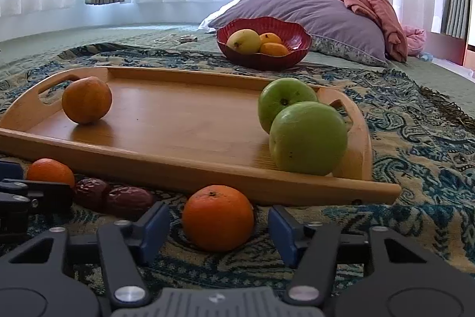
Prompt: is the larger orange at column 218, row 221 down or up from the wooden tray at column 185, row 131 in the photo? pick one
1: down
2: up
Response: 1

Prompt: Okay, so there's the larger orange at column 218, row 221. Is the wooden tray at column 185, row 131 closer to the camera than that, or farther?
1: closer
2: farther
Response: 2

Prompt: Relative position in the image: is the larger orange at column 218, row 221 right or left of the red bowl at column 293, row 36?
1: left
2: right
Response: 1

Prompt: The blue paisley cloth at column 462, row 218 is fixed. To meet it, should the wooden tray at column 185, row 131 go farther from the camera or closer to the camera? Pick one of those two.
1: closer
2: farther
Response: 1

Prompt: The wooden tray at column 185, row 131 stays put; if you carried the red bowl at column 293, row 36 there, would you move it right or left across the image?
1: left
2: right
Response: 1

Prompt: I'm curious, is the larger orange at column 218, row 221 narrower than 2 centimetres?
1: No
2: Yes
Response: 1

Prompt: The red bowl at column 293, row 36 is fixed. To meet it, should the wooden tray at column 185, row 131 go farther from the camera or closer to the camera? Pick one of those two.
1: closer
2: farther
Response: 2

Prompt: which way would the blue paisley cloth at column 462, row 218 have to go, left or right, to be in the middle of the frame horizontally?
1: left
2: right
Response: 1

